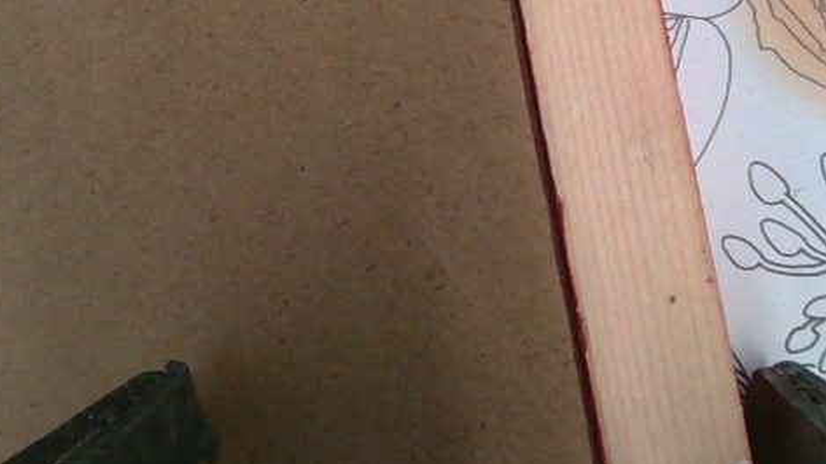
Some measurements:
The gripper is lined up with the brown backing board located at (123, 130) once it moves 6 centimetres to the left and 2 centimetres up.
